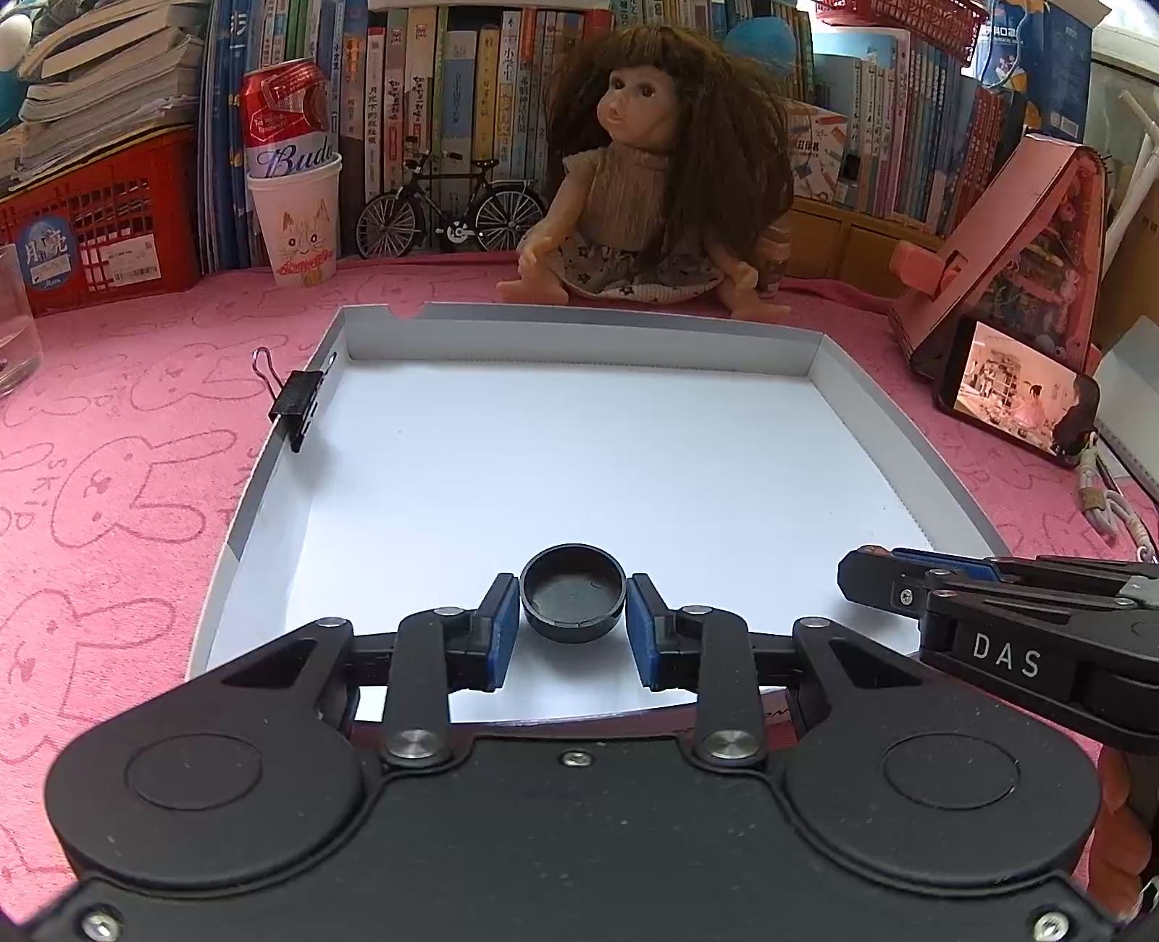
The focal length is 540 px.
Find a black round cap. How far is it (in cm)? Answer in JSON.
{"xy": [573, 602], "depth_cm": 16.9}
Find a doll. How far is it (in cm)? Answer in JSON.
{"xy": [645, 182], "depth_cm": 36.2}
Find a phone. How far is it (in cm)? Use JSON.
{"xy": [1015, 392], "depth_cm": 32.0}
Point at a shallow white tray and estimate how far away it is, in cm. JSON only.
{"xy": [580, 330], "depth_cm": 30.5}
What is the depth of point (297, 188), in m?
0.32
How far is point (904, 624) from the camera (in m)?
0.19
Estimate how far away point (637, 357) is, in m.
0.32
